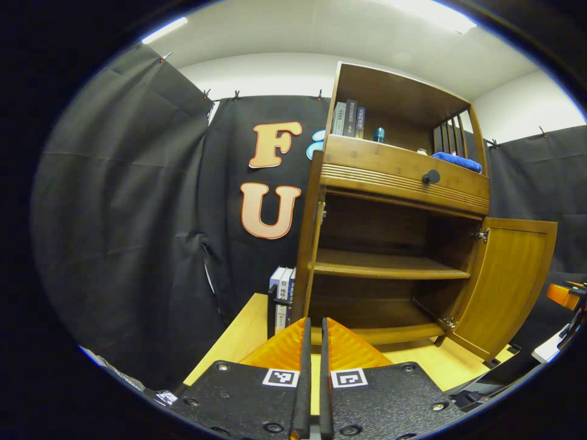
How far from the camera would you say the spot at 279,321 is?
70.4 centimetres
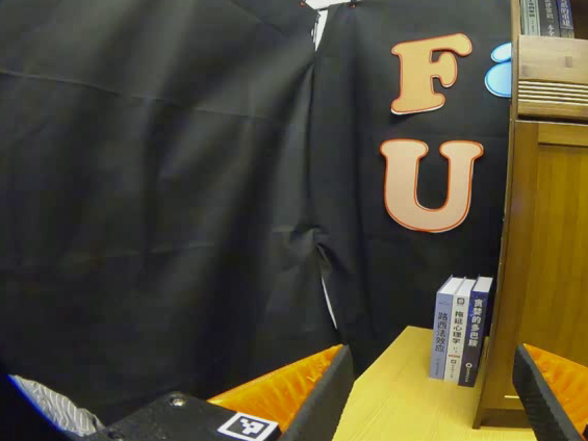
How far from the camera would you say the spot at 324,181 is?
120.4 centimetres
